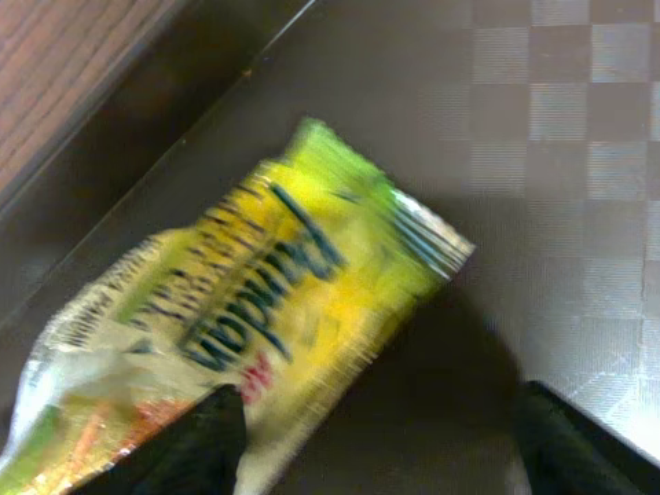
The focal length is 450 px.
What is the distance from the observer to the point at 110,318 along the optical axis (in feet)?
0.323

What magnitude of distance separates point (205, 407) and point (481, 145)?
0.254 feet

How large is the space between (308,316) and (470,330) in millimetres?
36

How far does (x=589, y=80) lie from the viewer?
0.091 meters

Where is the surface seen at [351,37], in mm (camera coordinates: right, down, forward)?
(5, -48, 103)

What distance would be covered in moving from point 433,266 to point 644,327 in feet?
0.152

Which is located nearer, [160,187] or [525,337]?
[525,337]

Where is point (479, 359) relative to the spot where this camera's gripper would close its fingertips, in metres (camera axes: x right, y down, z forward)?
(0.024, -0.009, 0.001)

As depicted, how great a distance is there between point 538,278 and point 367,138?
49 millimetres

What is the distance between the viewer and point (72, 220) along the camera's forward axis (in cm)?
11.6

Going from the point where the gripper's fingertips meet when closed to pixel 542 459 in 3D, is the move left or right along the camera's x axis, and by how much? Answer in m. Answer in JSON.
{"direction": "right", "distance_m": 0.026}

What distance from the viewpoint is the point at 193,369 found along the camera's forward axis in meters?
0.097

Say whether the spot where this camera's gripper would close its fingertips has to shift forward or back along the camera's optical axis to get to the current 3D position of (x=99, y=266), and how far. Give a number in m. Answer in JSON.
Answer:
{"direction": "forward", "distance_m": 0.023}

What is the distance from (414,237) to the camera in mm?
97

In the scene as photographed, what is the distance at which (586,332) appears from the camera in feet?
0.297

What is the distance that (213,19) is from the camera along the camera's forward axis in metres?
0.103

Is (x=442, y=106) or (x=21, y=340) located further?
(x=21, y=340)

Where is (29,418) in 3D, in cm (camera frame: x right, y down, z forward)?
(-6.2, 3.5, 9.9)

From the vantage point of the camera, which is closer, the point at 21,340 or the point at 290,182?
the point at 290,182

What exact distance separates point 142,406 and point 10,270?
5.2 centimetres

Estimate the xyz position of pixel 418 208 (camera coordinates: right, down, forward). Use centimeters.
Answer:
(2.0, -0.9, 9.7)

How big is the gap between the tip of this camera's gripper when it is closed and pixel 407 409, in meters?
0.010

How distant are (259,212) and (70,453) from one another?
62 millimetres

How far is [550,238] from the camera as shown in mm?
93

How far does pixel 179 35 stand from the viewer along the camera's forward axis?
0.335 feet
